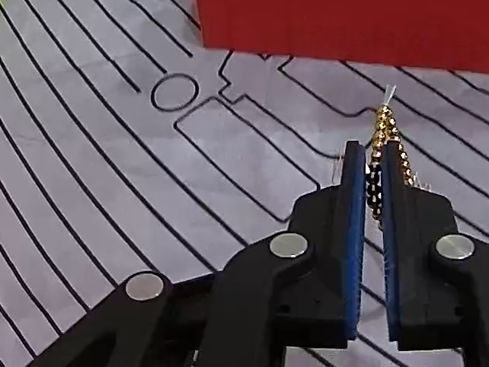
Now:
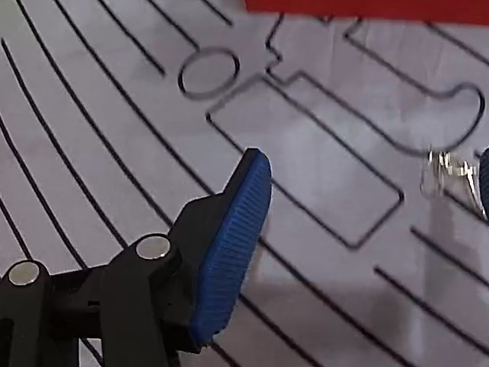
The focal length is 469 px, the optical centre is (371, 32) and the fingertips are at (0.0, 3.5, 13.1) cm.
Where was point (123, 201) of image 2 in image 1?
[111, 189]
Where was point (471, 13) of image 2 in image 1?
[377, 55]
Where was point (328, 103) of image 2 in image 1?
[265, 118]
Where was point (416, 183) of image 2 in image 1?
[329, 179]
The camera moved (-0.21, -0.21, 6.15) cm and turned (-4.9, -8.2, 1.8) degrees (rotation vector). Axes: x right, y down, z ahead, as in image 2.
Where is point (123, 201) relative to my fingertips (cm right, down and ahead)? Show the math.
In image 1: (111, 189)
Lens distortion: too large to triangulate
Estimated depth ≈ 14.6 cm
Right of the camera ≈ -9.1 cm
Down from the camera ≈ 6.2 cm
From the fingertips = (right, down, depth) − fingertips = (-9.1, 6.2, 14.6) − (0.0, 3.5, 13.1) = (-9.1, 2.7, 1.5) cm
Would the fingertips close on that exact spot? no
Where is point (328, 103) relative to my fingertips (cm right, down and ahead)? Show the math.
In image 1: (265, 118)
Lens distortion: too large to triangulate
Estimated depth ≈ 17.6 cm
Right of the camera = (x − centre x) × depth ÷ focal length = (328 − 371) × 17.6 ÷ 469 = -1.6 cm
Down from the camera = (y − centre y) × depth ÷ focal length = (103 − 32) × 17.6 ÷ 469 = 2.7 cm
From the fingertips = (right, down, depth) − fingertips = (-1.6, 2.7, 17.6) − (0.0, 3.5, 13.1) = (-1.6, -0.8, 4.5) cm
Would the fingertips close on that exact spot? no
